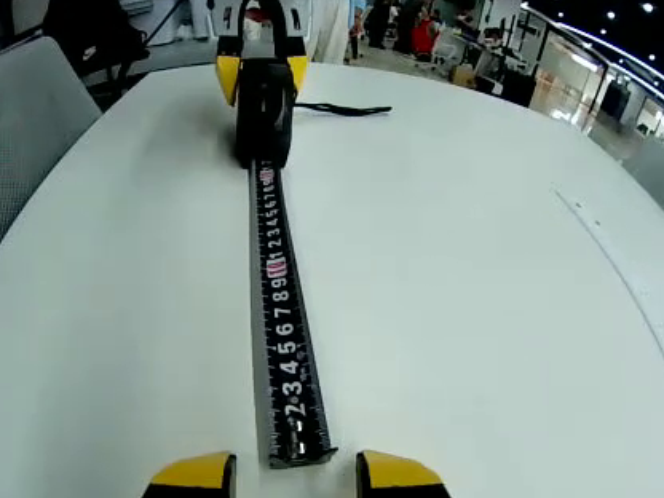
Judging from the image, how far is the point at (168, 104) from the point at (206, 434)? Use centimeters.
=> 41.8 cm
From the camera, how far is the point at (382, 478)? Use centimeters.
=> 8.2 cm
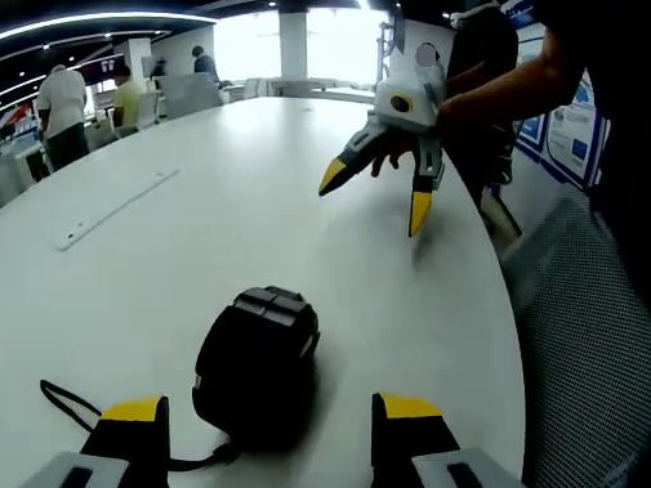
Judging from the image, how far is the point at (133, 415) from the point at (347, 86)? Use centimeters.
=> 545.1 cm
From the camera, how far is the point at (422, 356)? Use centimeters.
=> 20.5 cm
